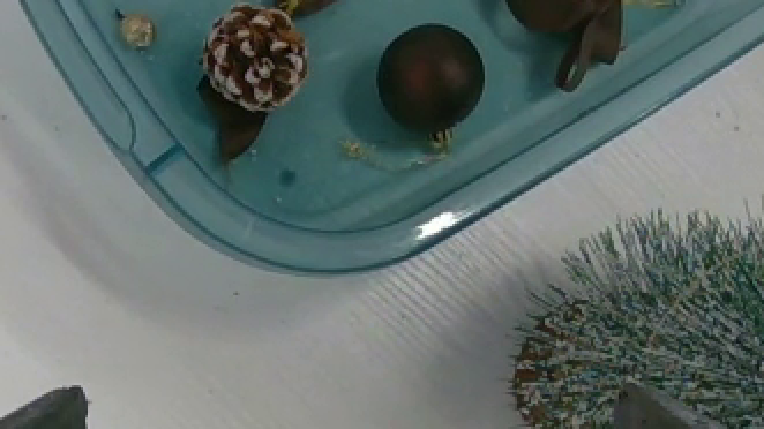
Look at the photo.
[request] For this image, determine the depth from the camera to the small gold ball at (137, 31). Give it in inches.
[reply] 15.5in.
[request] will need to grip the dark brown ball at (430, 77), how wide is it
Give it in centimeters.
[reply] 4.6cm.
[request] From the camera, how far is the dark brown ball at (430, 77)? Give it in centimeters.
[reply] 38.5cm.
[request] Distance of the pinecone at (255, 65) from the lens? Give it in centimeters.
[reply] 37.4cm.
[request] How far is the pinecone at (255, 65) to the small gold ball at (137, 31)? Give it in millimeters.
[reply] 61mm.
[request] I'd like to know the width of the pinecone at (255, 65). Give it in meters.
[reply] 0.043m.
